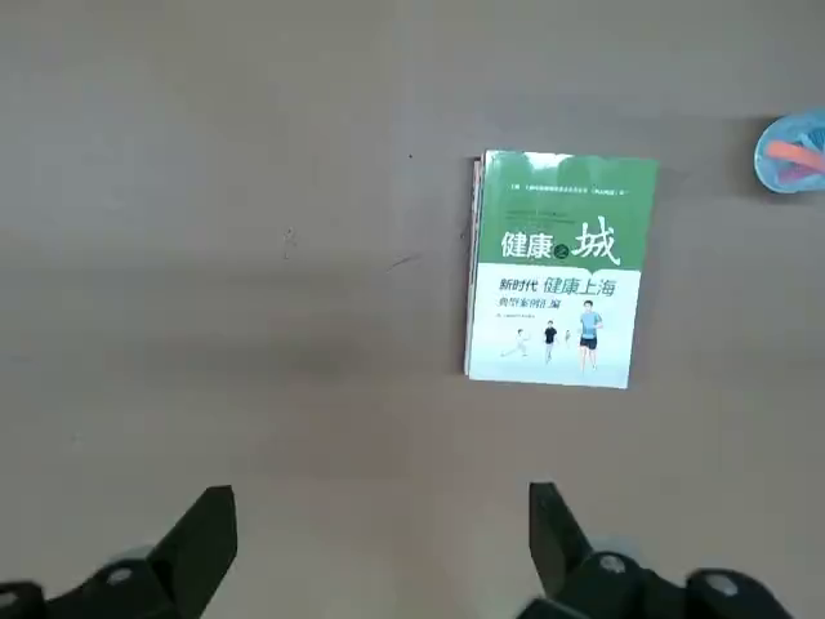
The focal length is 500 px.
To fit around the book located at (560, 219), the fingers should spread 7.1 inches.
